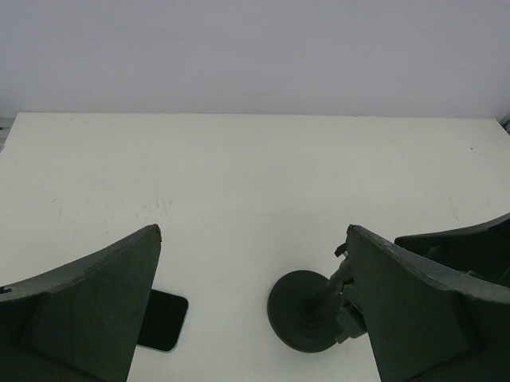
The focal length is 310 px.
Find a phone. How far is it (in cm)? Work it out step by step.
Location: (167, 309)
Endpoints: (156, 348), (170, 295)
Size in the image = sqrt((170 - 156)^2 + (348 - 295)^2) = 55 px
Real size ≈ 6.7 cm
Distance from the camera = focal length * real size / size in the image = 310 * 6.7 / 55 = 37.8 cm
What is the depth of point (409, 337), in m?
0.090
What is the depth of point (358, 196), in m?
0.578
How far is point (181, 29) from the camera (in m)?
0.510
